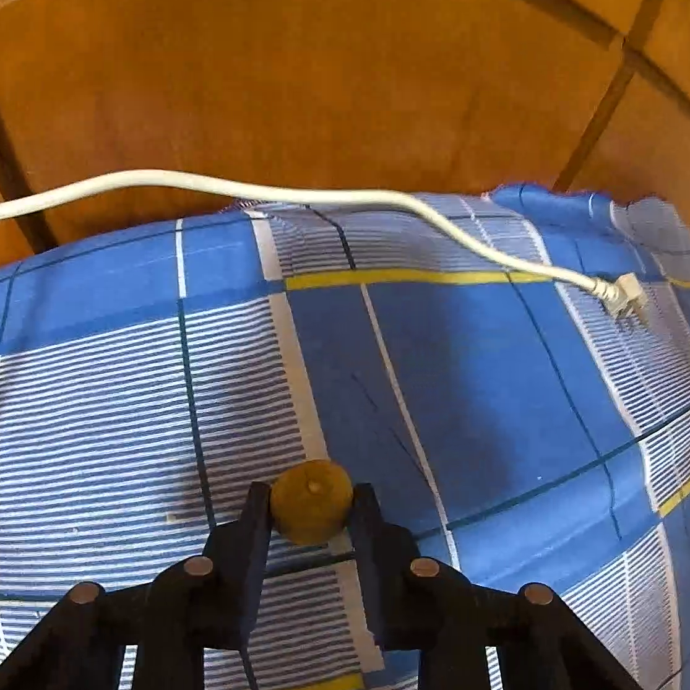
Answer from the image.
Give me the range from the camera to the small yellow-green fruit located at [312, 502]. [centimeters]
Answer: 10.8 cm
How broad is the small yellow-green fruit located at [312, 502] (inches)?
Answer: 1.0 in
